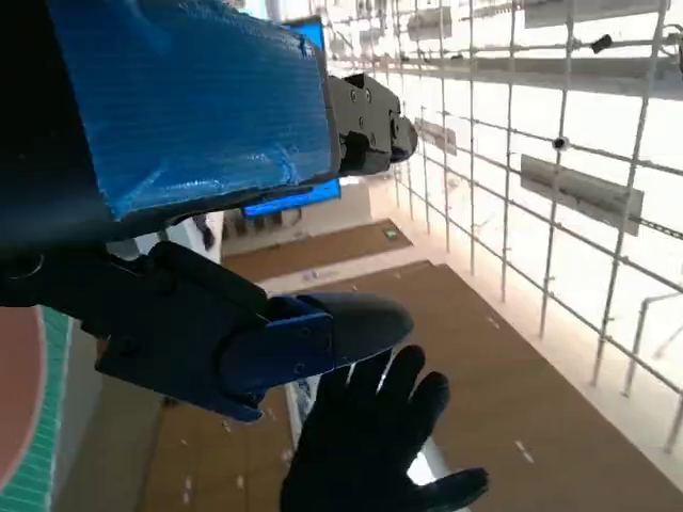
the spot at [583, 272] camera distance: 10ft.
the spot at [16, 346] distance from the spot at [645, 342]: 11ft.
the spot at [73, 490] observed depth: 5ft.
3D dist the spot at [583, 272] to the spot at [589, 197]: 2ft.
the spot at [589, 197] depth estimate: 9ft.
